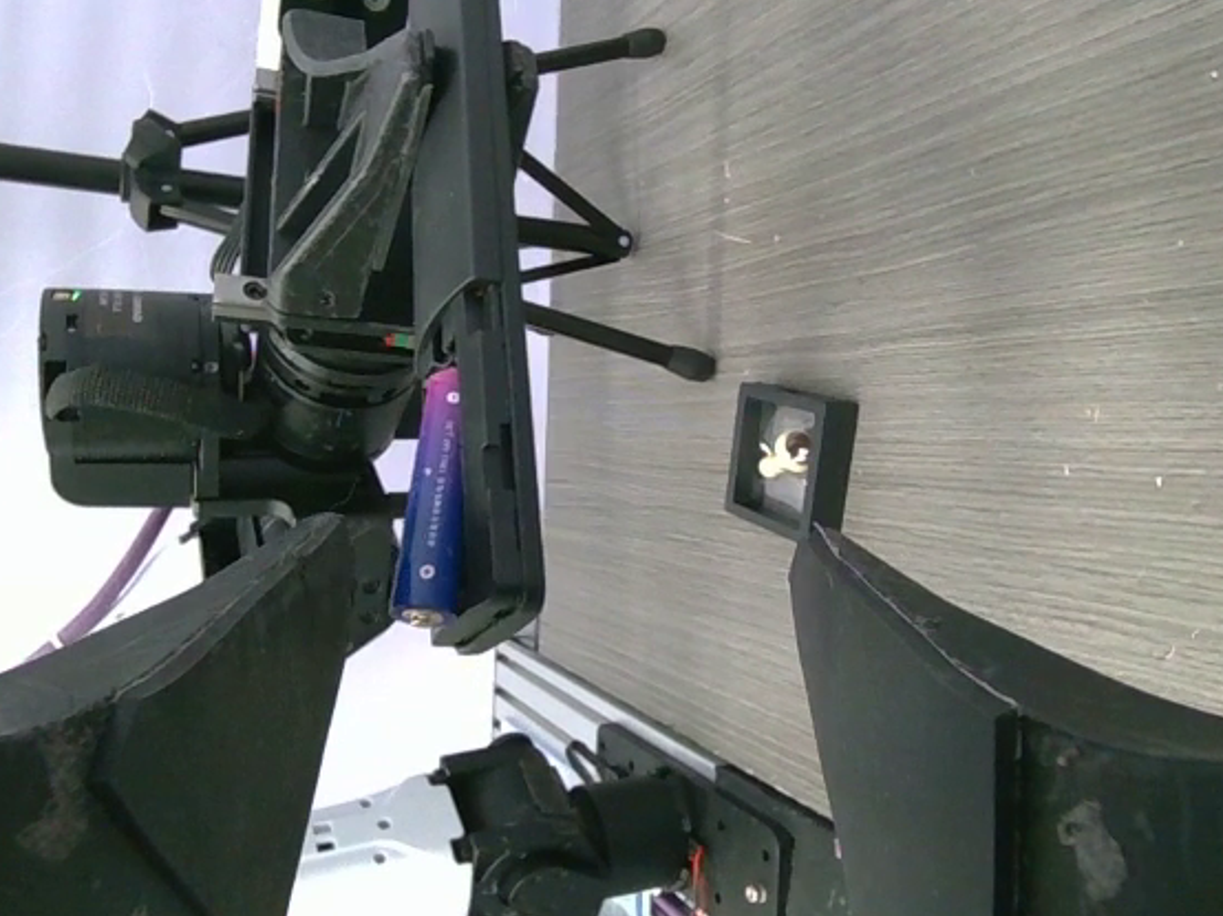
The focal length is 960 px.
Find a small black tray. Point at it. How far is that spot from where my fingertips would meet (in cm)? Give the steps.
Where the fingertips would meet: at (570, 550), depth ≈ 14.9 cm
Small black tray: at (795, 499), depth ≈ 46.6 cm
Ahead = object depth - fingertip depth = 46.6 - 14.9 = 31.7 cm
Right of the fingertips ≈ 10.3 cm
Down from the fingertips ≈ 1.1 cm
Distance = sqrt(ahead^2 + right^2 + down^2) = sqrt(31.7^2 + 10.3^2 + 1.1^2) = 33.3 cm
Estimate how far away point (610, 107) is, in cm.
68.1
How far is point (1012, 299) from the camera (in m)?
0.370
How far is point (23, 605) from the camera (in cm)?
69.1
